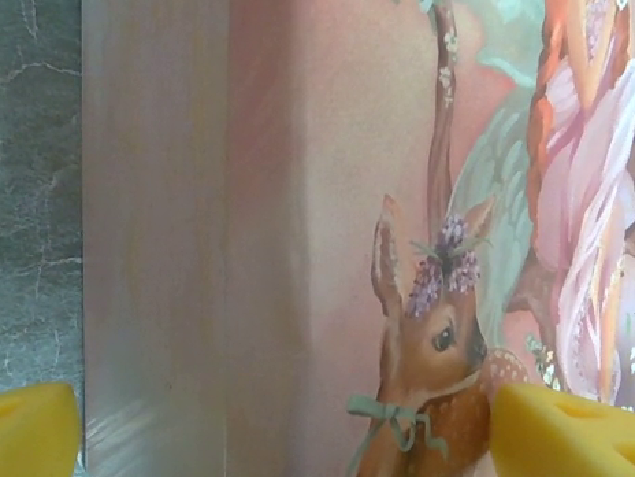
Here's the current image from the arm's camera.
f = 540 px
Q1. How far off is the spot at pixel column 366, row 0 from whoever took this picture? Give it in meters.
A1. 0.065

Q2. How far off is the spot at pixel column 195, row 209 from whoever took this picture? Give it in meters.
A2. 0.072

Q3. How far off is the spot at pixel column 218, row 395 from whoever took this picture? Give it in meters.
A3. 0.071

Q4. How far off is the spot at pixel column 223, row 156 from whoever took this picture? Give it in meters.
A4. 0.065

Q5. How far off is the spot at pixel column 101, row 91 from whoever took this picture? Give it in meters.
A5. 0.107

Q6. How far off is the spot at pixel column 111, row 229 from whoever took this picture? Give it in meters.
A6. 0.105

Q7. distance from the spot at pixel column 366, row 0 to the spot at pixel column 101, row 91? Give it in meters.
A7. 0.066

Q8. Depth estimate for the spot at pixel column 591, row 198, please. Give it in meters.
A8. 0.110

